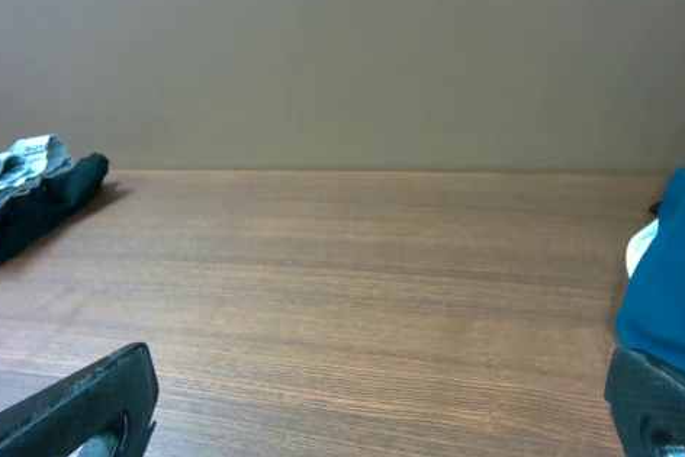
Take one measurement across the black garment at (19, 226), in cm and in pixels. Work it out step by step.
True size ≈ 5.1 cm
Edge pixels: (6, 203), (29, 243)
Size in pixels = sqrt((29 - 6)^2 + (243 - 203)^2) = 46 px
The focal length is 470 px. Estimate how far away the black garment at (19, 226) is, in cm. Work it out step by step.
Depth = focal length * true size / size in pixels = 470 * 5.1 / 46 = 52.1 cm
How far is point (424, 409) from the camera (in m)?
0.30
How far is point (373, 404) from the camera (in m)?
0.31
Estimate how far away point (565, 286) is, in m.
0.40
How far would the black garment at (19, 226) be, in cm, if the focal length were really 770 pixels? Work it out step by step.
Depth = focal length * true size / size in pixels = 770 * 5.1 / 46 = 85.4 cm
